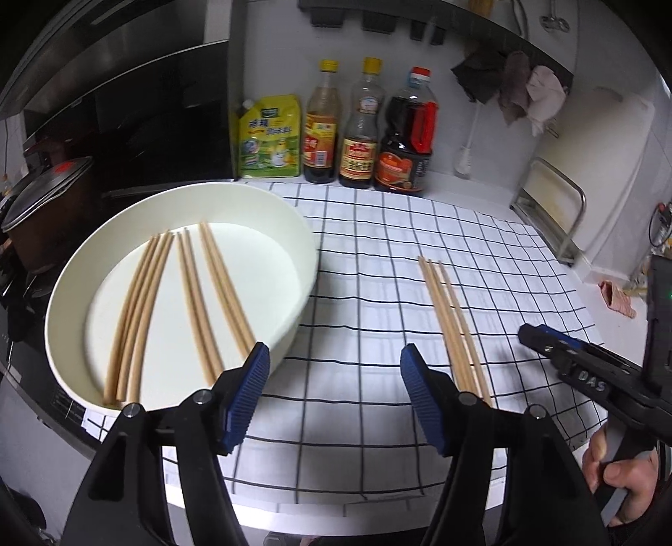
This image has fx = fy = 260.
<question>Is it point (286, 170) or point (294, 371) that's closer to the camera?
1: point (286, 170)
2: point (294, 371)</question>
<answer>2</answer>
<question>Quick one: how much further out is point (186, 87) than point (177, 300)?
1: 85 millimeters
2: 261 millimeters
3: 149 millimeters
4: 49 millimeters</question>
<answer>1</answer>
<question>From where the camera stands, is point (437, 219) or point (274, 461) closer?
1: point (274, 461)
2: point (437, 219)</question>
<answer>1</answer>
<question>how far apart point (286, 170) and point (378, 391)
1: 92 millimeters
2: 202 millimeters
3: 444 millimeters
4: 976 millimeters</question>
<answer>3</answer>
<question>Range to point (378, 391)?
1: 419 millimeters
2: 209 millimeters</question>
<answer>2</answer>
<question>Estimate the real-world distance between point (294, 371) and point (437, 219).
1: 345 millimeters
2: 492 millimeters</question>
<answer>1</answer>
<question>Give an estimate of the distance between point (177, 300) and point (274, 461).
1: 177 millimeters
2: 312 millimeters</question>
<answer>1</answer>
